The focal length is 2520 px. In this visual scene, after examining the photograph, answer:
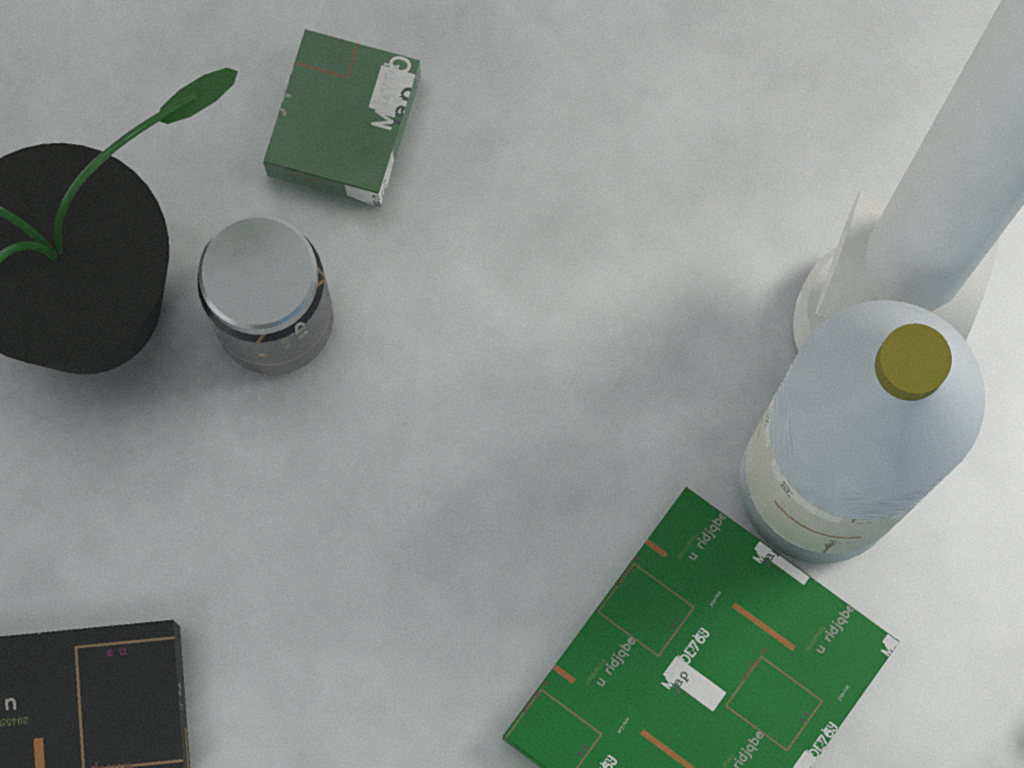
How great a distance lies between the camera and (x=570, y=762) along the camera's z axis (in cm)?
129.7

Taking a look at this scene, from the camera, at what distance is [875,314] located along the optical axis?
3.658ft

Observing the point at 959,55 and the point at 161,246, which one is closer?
the point at 161,246

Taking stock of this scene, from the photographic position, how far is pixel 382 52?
1374 mm

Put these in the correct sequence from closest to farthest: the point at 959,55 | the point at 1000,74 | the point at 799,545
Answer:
the point at 1000,74 < the point at 799,545 < the point at 959,55

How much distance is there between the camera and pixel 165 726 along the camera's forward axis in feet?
4.24

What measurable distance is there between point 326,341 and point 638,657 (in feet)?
0.78

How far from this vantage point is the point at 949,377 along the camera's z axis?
1083 millimetres

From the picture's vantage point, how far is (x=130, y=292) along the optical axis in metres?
1.27

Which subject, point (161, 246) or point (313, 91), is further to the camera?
point (313, 91)

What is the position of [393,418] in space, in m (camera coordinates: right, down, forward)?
(-0.064, 0.019, 1.360)

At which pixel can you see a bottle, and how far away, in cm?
(861, 430), 109.2 cm

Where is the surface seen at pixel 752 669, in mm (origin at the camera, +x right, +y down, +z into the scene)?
(125, 148, 1307)

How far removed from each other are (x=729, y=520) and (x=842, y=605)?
2.89 inches

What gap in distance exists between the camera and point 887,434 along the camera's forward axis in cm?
108.7

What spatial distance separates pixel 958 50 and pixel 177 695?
1.822 feet

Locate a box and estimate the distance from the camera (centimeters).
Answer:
(342, 118), 136.6 centimeters

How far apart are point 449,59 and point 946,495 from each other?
363mm

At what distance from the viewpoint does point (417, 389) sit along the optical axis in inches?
53.69
